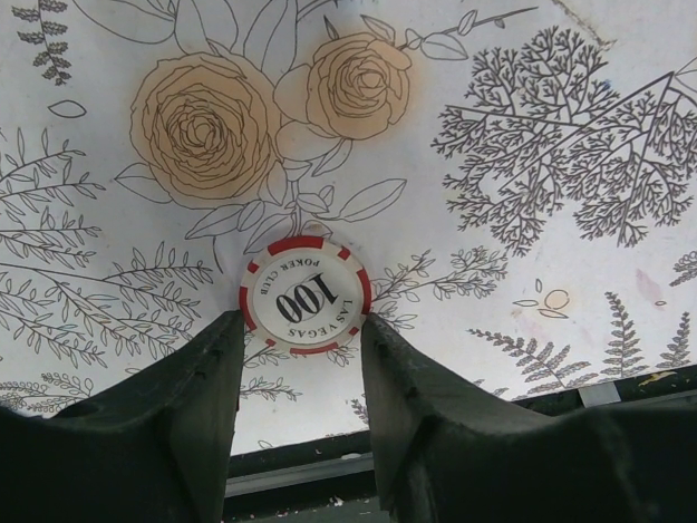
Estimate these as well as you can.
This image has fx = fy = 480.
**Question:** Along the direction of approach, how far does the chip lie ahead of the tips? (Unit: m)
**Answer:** 0.006

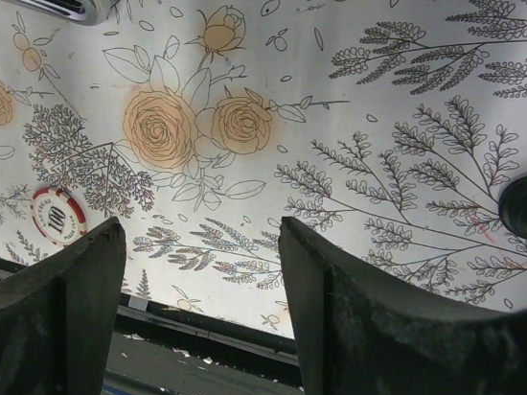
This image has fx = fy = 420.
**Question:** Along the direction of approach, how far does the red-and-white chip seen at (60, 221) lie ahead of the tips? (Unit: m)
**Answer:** 0.057

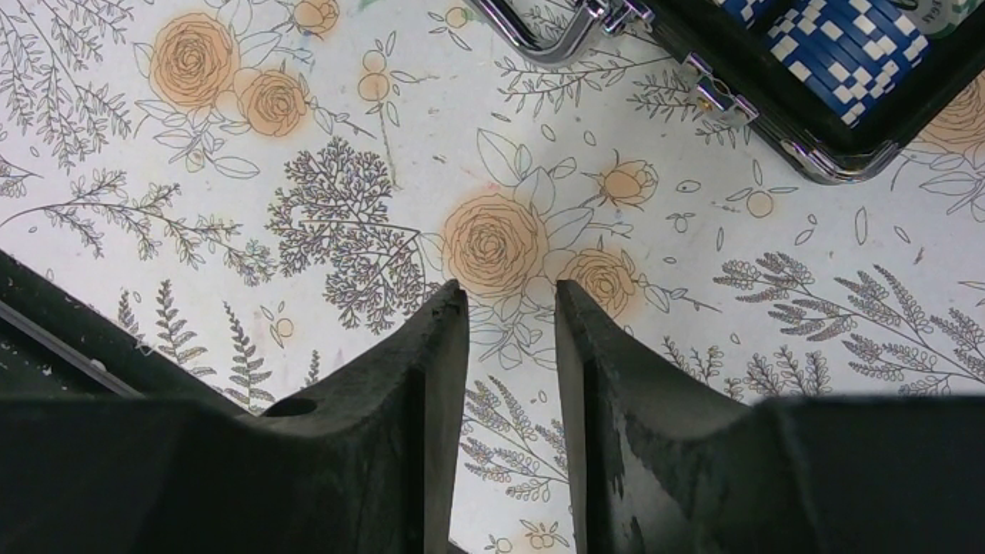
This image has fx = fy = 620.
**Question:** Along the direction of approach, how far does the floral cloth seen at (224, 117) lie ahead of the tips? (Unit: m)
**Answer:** 0.111

